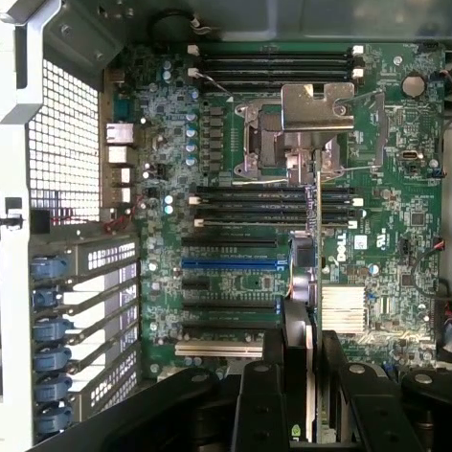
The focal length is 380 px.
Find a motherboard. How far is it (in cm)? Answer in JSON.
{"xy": [237, 167], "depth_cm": 35.1}
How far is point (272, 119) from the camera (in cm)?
34.7
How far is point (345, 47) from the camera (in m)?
0.34
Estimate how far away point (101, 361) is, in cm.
29.0
